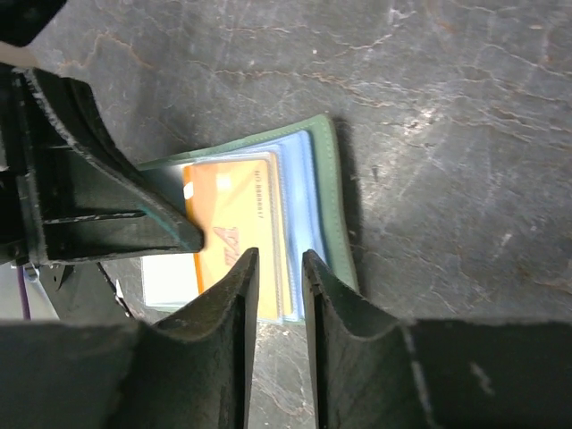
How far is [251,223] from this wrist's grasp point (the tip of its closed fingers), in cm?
4.1

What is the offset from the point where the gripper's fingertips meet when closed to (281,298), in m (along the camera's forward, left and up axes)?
(0.033, -0.001, -0.025)

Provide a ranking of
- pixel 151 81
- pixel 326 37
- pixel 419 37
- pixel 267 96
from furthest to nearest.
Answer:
pixel 151 81
pixel 267 96
pixel 326 37
pixel 419 37

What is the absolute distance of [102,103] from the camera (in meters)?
0.28

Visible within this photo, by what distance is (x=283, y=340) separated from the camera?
0.20 meters

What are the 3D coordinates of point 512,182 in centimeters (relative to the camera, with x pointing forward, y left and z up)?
(12.5, -8.2, 1.2)

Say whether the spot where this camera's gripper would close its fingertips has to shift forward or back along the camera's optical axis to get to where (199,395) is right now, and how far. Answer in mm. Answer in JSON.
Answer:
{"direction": "back", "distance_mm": 91}

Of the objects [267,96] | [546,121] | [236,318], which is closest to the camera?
[236,318]

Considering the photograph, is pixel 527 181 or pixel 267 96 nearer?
pixel 527 181

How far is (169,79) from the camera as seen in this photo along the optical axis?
0.757ft

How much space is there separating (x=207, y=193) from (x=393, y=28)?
12.0 centimetres

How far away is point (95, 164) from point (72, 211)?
0.110 feet

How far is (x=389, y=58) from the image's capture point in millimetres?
146

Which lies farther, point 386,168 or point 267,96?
point 267,96

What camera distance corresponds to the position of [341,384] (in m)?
0.06

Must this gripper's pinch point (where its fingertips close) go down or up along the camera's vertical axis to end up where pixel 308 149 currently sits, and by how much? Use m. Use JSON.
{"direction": "up", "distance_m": 0.048}

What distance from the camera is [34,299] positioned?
422mm

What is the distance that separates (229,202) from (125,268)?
0.516ft

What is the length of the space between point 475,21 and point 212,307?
0.13 meters

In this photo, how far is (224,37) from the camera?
198 mm

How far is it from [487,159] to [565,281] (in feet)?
0.16

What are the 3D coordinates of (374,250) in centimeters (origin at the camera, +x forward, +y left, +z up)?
(16.0, -4.1, -1.6)

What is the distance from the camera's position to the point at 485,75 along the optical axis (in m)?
0.13

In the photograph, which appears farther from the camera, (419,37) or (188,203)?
(188,203)

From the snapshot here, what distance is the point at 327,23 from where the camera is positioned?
16.0 cm

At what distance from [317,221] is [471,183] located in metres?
0.07

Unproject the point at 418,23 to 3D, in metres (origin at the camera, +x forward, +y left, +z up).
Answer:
(0.137, -0.053, 0.076)
